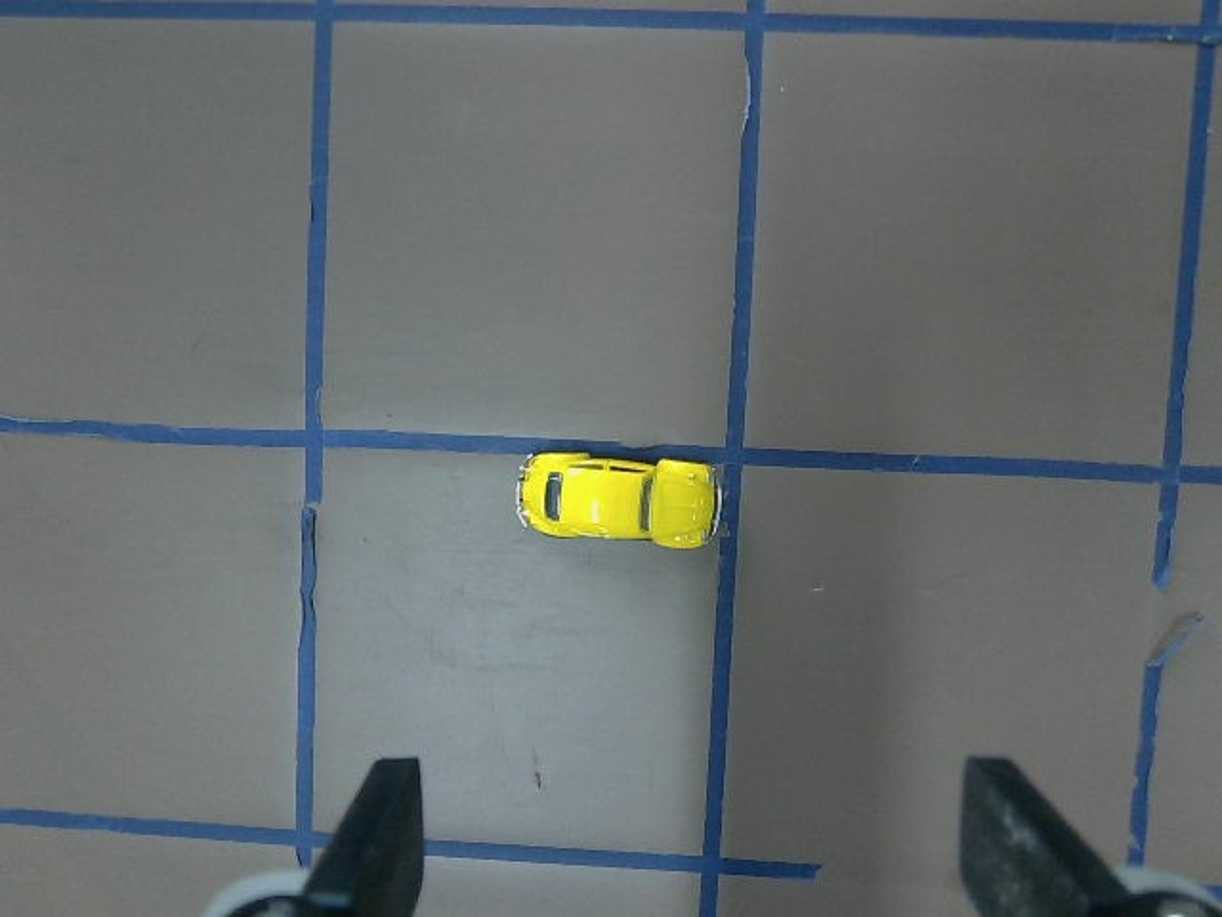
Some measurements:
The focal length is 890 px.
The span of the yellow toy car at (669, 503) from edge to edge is 4.3cm.
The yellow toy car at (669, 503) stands 4.0cm high.
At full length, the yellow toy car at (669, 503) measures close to 11.1cm.
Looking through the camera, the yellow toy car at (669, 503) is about 47.0cm away.
